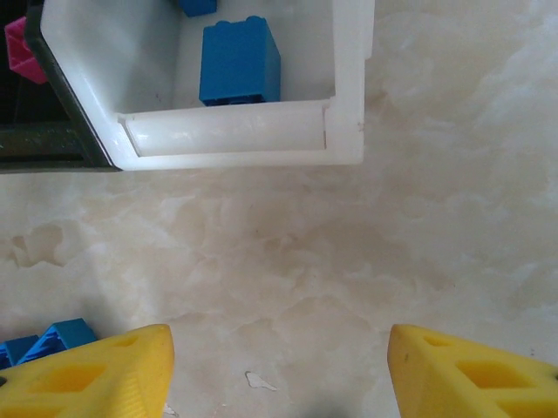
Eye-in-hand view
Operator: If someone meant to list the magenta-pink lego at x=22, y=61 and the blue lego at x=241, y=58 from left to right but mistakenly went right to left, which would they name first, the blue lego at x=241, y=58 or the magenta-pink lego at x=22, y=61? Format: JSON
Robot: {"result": "the blue lego"}
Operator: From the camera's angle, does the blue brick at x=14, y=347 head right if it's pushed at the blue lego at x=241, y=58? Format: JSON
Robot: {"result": "yes"}
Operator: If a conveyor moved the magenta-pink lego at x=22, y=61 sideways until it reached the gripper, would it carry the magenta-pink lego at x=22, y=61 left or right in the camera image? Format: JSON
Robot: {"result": "right"}
